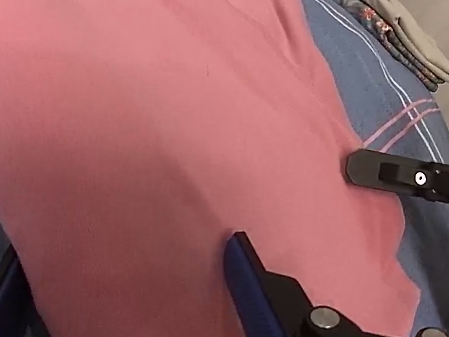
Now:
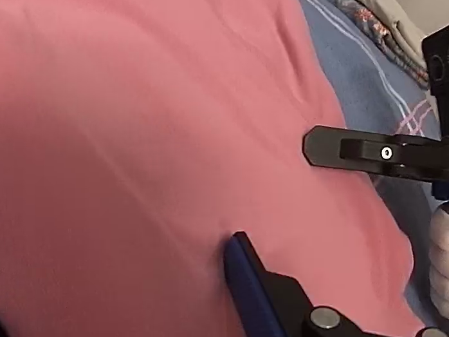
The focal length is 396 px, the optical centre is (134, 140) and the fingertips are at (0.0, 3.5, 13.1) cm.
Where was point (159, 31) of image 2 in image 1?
out of view
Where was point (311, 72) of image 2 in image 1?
[305, 45]
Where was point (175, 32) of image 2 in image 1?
out of view
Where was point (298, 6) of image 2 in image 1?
out of view
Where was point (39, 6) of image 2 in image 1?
out of view
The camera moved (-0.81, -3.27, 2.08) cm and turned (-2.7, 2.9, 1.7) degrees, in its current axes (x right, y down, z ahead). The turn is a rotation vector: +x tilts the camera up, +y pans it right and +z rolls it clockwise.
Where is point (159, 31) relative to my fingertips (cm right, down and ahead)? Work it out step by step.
Same point in image 1: out of view, so can't triangulate
Estimated depth ≈ 16.6 cm
Right of the camera = (x - centre x) · depth / focal length = (159 - 134) · 16.6 / 396 = 1.0 cm
Down from the camera = (y - centre y) · depth / focal length = (31 - 140) · 16.6 / 396 = -4.6 cm
From the fingertips = (right, down, depth) - fingertips = (1.0, -4.6, 16.6) - (0.0, 3.5, 13.1) = (1.0, -8.1, 3.5) cm
If I closed now, would that point be between the fingertips? no
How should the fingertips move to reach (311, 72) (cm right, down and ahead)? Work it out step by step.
Same point in image 1: (305, 45)
Lens distortion: significant, but it mostly cancels in the depth
Without the rotation = (305, 45) rotated by (2.7, -2.9, -1.7) degrees = (281, 22)
Shift in y = 22 - 72 = -50 px
Pixels from centre = 22 - 140 = -118 px
Depth = (focal length · move down - pixels from centre · move ahead) / shift = (396 · (-3.27) - (-118) · 2.08) / (-50) = (-1294.92 - (-245.44)) / (-50) = -1049.48 / (-50) = 21.0 cm
Right of the camera ≈ 10.2 cm
Down from the camera ≈ -3.9 cm
From the fingertips = (right, down, depth) - fingertips = (10.2, -3.9, 21.0) - (0.0, 3.5, 13.1) = (10.2, -7.4, 7.9) cm
If I closed now, would that point be between the fingertips? no
